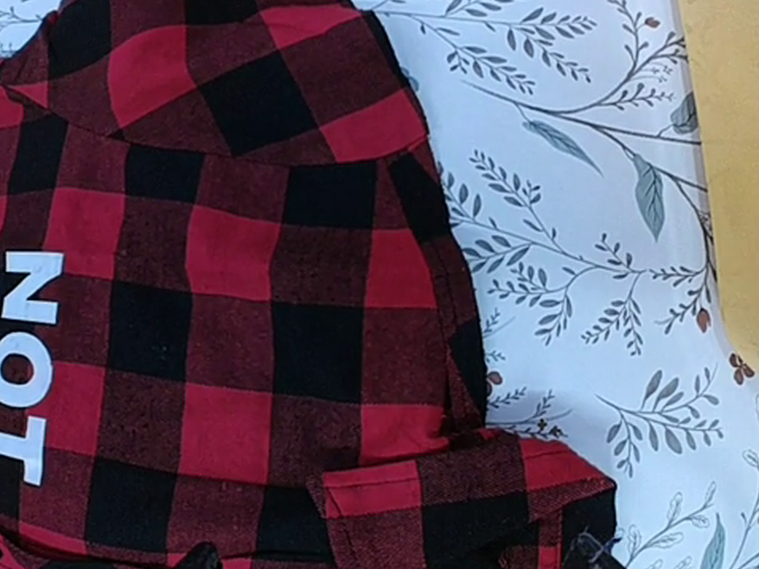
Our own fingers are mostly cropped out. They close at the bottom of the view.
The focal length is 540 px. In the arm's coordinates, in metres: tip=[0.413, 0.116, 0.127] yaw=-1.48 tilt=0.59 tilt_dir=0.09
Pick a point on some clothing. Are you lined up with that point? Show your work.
Clothing: at (177, 318)
Going straight down, the gripper lands at: (392, 470)
Error right in the image ≈ -0.087 m
Error up in the image ≈ 0.059 m
Image right, in the arm's axes = (cos(yaw), sin(yaw)) = (cos(-1.48), sin(-1.48)) = (0.091, -0.996)
Image up, in the arm's axes = (-sin(yaw), cos(yaw)) = (0.996, 0.091)
Move = error right · image right + error up · image up = -0.087 · (0.091, -0.996) + 0.059 · (0.996, 0.091) = (0.051, 0.092) m
New position = tip + move = (0.413, 0.116) + (0.051, 0.092) = (0.464, 0.208) m
Distance to move = √(0.051² + 0.092²) = 0.105 m
Lined up (within 0.02 m)? 0.105 ≥ 0.02, so no
